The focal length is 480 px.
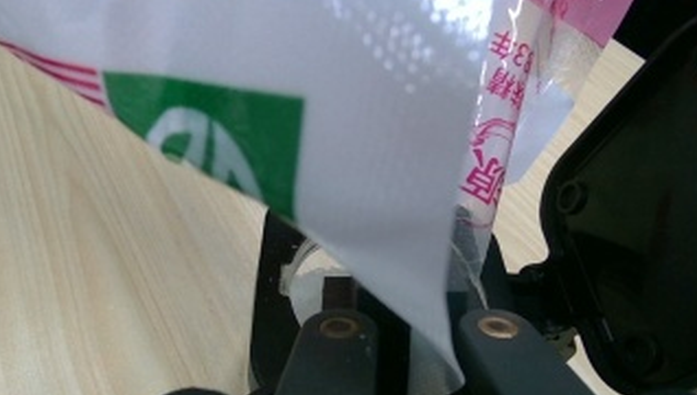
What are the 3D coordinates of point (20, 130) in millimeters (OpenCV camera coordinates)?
(-171, -35, 249)

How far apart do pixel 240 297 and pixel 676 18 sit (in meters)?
1.953

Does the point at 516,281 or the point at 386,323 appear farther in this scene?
the point at 516,281

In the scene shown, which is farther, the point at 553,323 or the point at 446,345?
the point at 553,323

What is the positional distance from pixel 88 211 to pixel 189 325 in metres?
0.078

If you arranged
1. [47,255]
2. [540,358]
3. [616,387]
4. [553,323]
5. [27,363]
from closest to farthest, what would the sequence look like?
1. [540,358]
2. [616,387]
3. [553,323]
4. [27,363]
5. [47,255]

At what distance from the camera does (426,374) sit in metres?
0.077

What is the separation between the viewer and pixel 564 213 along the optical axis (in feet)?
0.463

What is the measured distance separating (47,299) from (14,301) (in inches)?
0.46

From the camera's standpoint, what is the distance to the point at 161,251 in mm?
218

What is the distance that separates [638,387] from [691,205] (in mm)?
42

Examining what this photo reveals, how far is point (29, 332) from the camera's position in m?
0.181

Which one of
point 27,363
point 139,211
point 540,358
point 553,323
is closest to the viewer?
point 540,358

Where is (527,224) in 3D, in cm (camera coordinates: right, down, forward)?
(10.7, 1.7, 28.4)

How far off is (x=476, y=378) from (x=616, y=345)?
0.225 feet

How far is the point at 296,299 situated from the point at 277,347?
0.040 feet

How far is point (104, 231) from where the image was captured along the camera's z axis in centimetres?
21.9

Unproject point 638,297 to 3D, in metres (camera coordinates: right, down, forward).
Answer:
(0.069, 0.024, 0.111)

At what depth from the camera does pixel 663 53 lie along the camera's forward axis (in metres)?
0.117

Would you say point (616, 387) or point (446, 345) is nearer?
point (446, 345)

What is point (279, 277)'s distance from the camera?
10.7 cm

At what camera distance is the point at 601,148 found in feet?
0.441

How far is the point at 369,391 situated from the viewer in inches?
2.35
